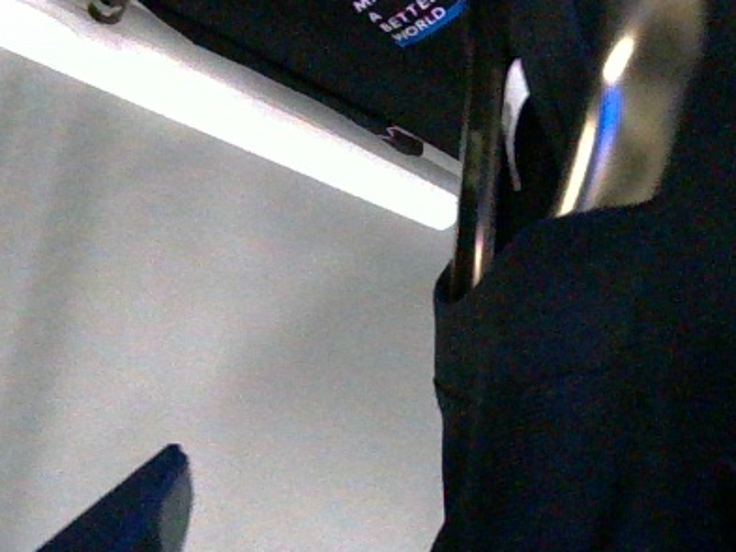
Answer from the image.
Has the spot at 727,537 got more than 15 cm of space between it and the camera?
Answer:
no
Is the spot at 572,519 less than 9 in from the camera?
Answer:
yes
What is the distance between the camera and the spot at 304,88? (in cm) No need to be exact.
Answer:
around 85 cm
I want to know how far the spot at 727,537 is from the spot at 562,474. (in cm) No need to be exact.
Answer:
around 2 cm
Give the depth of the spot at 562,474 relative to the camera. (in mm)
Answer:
around 96 mm
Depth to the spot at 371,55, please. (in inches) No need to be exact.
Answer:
around 31 in
